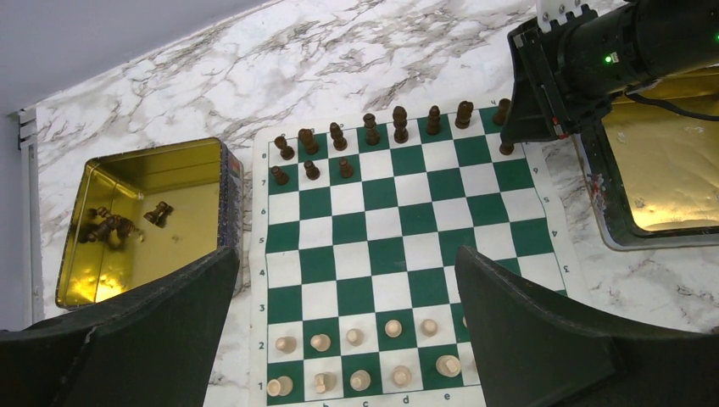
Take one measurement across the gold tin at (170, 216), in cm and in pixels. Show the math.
Actual span ≈ 18.2 cm
Edges: (67, 236), (240, 204)
Span in pixels = √((240 - 67)² + (236 - 204)²) = 176 px
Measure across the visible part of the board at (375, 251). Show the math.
Actual span ≈ 33.5 cm
Edges: (250, 252), (573, 250)
Span in pixels = √((573 - 250)² + (252 - 250)²) = 323 px
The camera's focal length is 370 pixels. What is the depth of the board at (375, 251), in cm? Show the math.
Depth = focal length · actual span / span in pixels = 370 · 33.5 / 323 = 38.4 cm
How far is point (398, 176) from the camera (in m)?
0.419
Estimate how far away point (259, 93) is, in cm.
49.4
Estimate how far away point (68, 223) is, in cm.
45.4
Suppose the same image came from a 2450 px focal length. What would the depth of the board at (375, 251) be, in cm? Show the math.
Depth = focal length · actual span / span in pixels = 2450 · 33.5 / 323 = 254.1 cm
